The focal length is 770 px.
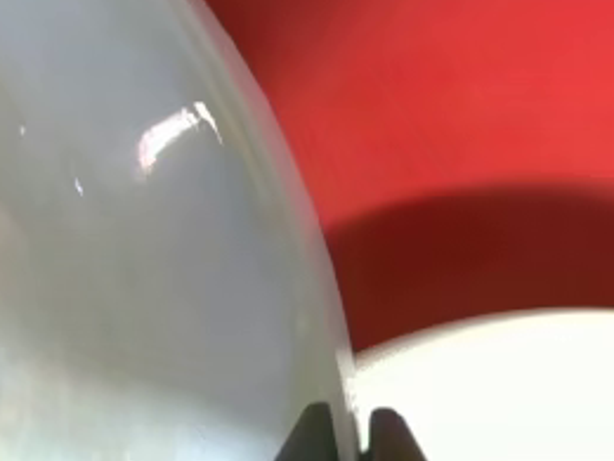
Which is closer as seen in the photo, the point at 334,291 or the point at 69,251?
the point at 69,251

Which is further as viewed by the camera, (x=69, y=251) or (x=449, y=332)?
(x=449, y=332)

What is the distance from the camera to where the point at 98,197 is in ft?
0.399

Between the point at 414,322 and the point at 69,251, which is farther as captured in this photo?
the point at 414,322

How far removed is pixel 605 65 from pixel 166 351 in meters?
0.096

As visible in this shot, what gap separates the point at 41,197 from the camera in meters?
0.125

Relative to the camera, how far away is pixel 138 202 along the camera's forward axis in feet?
0.393

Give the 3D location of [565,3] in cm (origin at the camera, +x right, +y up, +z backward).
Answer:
(5.0, 4.4, -14.2)

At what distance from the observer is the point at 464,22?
5.69 inches

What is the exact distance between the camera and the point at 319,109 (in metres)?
0.150

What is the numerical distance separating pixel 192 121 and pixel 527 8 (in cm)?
7.2

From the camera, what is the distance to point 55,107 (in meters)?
0.121

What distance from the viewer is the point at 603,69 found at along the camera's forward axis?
14.3 centimetres

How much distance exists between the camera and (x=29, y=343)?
0.432 ft

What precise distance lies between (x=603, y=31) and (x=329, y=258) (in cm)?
7.0

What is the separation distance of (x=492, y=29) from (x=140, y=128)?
71 mm

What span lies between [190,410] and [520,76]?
86mm

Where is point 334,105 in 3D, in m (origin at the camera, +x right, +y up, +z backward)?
(0.006, 0.025, -0.150)

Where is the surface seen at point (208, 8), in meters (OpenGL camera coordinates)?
(-0.019, 0.044, -0.151)

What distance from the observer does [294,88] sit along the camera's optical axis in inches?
5.90

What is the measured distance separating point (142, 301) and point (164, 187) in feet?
0.062
